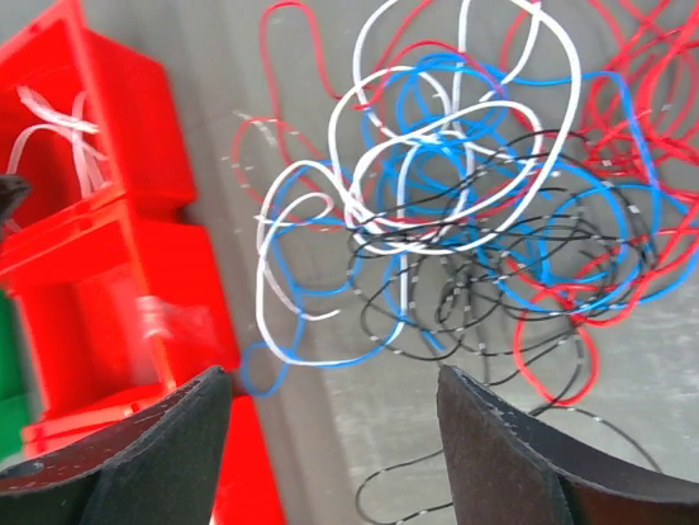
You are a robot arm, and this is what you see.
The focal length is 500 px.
<question>Looking at this photo's reflection in a mirror, which side of the picture is the red compartment tray seen at (x=101, y=355) on, left or right?</question>
<answer>right</answer>
<question>Does the red compartment tray seen at (x=101, y=355) lie within pixel columns width / 2 to width?</question>
<answer>no</answer>
